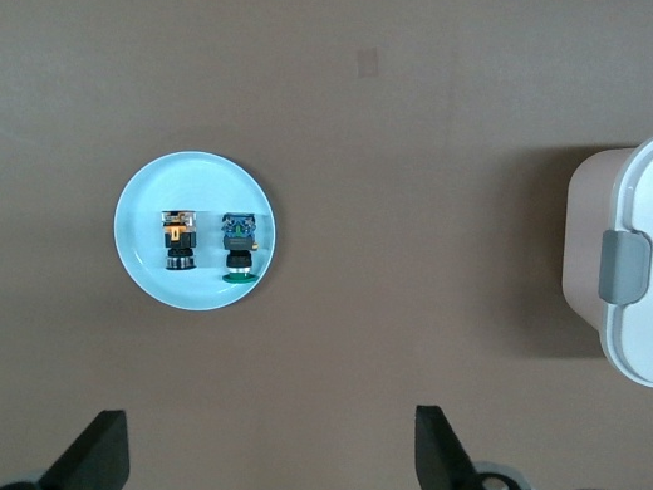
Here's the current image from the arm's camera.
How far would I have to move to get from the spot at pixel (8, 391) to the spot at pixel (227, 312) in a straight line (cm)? 30.3cm
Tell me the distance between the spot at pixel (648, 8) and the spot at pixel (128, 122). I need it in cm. 58.2cm
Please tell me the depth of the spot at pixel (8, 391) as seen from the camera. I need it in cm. 59.9cm
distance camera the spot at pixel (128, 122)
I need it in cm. 53.6cm
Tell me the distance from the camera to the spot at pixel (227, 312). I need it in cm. 58.6cm
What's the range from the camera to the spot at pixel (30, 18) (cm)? 50.9cm
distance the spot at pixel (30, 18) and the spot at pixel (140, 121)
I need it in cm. 16.0cm
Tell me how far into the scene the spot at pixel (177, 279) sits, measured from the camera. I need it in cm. 57.2cm
